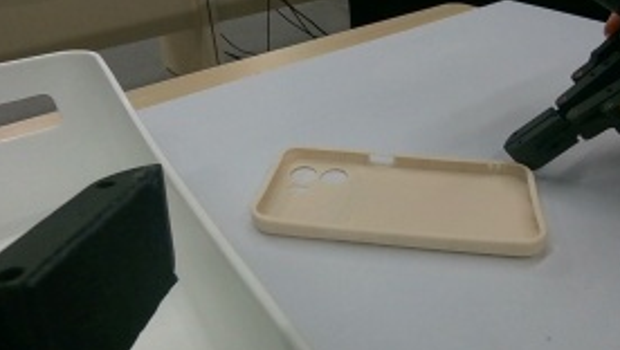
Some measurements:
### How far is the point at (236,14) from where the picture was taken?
1.753m

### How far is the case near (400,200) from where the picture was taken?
0.305m

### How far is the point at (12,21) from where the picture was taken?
1.426m

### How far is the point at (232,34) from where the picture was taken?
1.797m

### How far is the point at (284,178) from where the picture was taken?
0.335m

